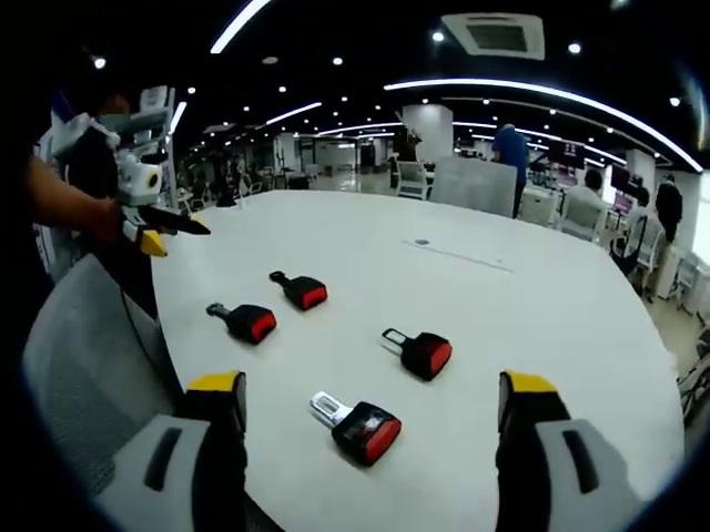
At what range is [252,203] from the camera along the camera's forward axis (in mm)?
1313

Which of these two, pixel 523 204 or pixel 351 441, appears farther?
pixel 523 204

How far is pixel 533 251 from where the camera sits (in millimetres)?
564

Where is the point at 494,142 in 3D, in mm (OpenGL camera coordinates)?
(1502, 1484, -2084)

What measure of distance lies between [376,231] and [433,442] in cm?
60.0

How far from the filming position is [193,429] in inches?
1.87

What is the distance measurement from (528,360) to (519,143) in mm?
2659

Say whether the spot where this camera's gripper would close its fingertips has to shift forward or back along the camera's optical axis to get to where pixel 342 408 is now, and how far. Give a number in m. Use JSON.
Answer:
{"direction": "forward", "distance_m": 0.068}

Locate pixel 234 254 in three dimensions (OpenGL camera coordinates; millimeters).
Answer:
(-354, 47, -574)

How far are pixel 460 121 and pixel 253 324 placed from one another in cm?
678.1

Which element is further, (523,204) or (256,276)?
(523,204)

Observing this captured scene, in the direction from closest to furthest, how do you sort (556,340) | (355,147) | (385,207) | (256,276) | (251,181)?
(556,340) → (256,276) → (385,207) → (251,181) → (355,147)

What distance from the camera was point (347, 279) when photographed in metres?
0.438

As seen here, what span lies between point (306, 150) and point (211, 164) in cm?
266.4

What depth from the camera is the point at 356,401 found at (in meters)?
0.213

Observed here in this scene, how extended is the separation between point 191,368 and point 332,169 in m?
6.446

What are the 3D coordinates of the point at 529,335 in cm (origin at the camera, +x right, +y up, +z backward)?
(24.8, -9.5, -27.5)

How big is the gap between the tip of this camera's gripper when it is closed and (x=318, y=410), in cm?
11.0

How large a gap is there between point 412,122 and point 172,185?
212.31 inches

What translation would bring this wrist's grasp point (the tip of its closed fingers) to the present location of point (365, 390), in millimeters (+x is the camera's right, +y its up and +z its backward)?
(-2, -65, -101)

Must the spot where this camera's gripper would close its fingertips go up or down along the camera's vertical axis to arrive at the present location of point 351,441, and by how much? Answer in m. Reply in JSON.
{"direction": "down", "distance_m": 0.075}

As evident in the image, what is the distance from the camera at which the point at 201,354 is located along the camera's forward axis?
0.256 m

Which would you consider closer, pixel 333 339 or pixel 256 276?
pixel 333 339

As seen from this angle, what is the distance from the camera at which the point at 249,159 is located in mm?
5275

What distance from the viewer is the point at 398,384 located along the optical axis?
0.760ft

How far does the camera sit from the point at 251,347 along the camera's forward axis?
0.278 m

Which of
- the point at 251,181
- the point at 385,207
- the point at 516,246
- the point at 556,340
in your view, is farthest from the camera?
the point at 251,181
